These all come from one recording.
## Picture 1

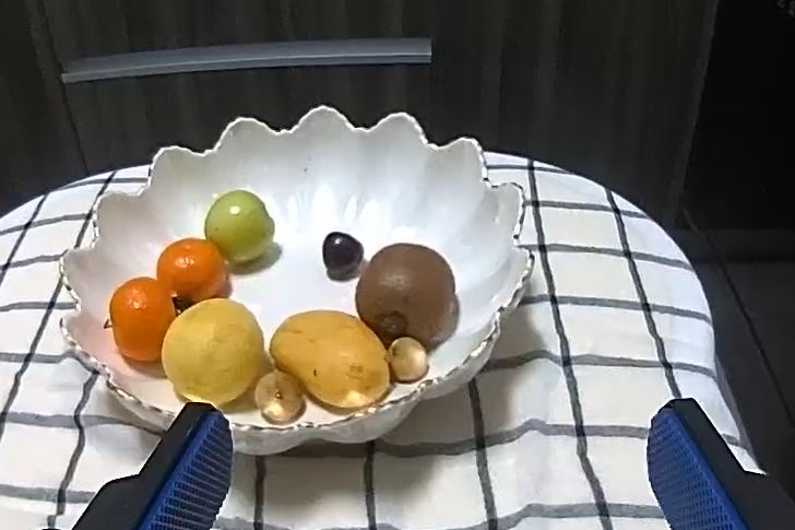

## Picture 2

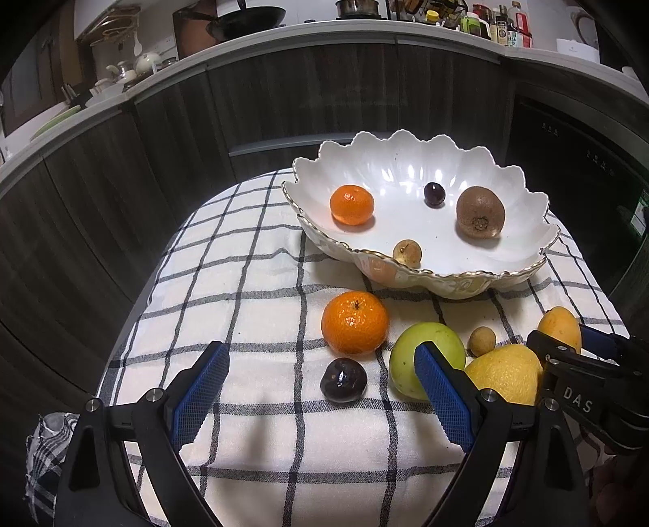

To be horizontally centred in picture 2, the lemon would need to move left.
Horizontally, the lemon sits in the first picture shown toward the left.
